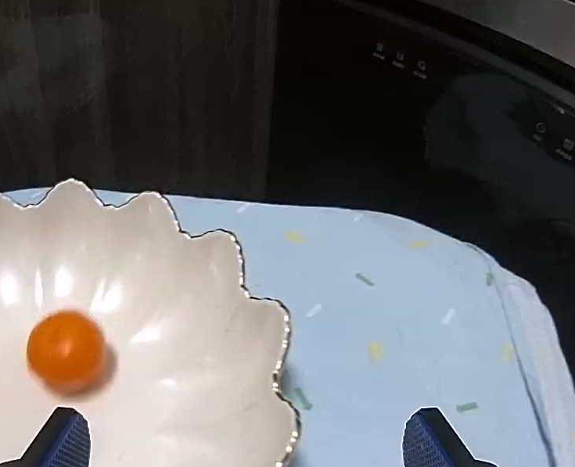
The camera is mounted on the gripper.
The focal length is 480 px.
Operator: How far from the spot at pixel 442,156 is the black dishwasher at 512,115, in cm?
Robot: Roughly 9.7 cm.
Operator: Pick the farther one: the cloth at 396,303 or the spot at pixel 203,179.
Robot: the spot at pixel 203,179
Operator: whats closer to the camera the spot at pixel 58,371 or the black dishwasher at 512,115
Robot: The closer one is the spot at pixel 58,371.
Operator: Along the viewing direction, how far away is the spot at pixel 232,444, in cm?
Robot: About 21.3 cm from the camera.
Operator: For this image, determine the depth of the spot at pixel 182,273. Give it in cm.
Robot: That's 28.1 cm.
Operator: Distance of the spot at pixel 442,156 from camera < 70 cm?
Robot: Yes
